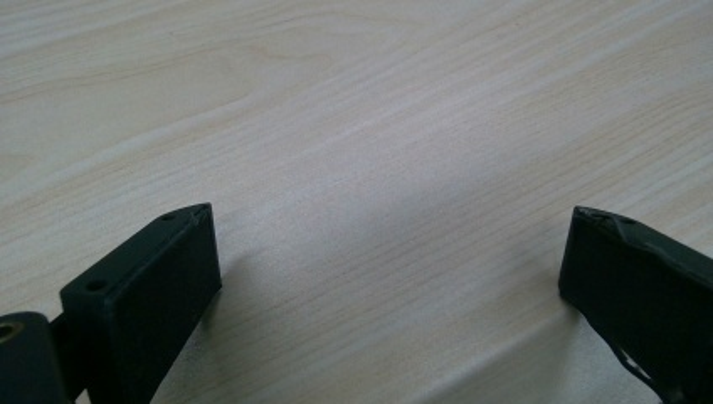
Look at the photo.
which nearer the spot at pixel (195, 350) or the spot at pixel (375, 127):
the spot at pixel (195, 350)
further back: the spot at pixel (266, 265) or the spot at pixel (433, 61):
the spot at pixel (433, 61)
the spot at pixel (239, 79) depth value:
13.3 cm
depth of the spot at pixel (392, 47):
13.9 cm
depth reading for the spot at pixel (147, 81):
13.3 cm
